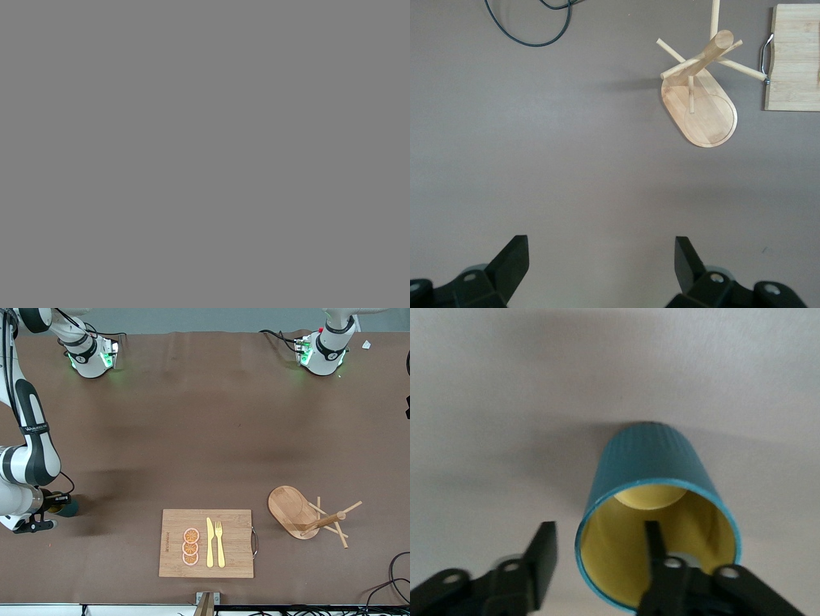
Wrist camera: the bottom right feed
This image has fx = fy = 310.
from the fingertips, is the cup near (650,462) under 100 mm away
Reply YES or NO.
YES
